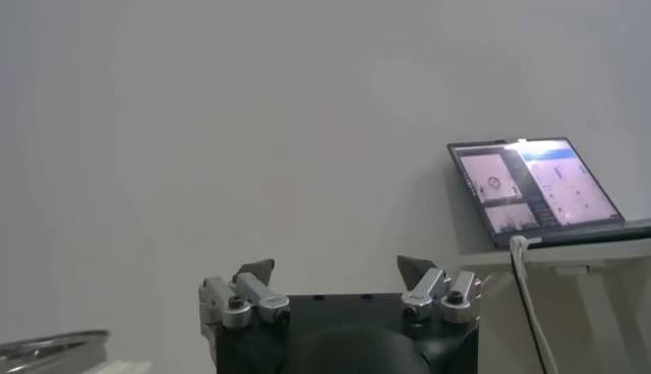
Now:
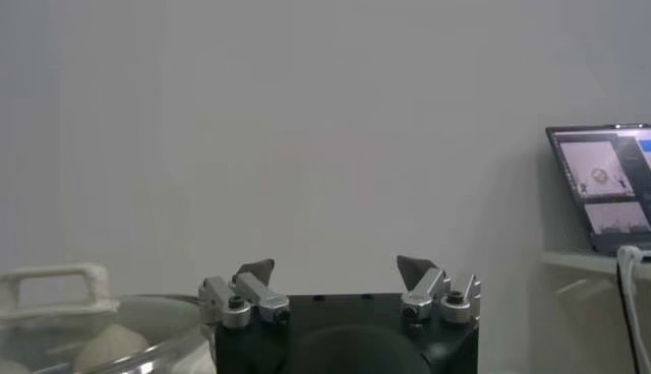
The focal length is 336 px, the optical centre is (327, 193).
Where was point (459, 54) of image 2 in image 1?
[366, 83]
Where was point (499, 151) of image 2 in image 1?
[410, 168]
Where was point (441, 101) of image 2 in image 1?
[354, 124]
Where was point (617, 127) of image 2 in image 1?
[504, 142]
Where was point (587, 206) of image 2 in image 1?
[487, 210]
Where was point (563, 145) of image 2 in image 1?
[462, 158]
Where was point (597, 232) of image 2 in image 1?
[497, 231]
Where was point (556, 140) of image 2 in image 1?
[457, 154]
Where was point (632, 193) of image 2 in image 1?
[521, 196]
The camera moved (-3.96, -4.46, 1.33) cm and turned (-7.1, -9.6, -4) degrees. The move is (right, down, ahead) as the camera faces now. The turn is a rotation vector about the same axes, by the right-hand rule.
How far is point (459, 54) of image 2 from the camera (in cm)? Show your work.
Match in image 1: (366, 83)
Lens distortion: small
Without the rotation = (366, 83) rotated by (7.1, 9.6, 4) degrees = (438, 35)
Shift in x = 438 − 459 = -21 px
Pixels from centre = 438 − 327 = 111 px
Depth = (focal length × move right − pixels from centre × move ahead) ÷ shift = (336 × (-3.96) − 111 × 1.33) ÷ (-21) = (-1330.56 − 147.63) ÷ (-21) = -1478.19 ÷ (-21) = 70.4 cm
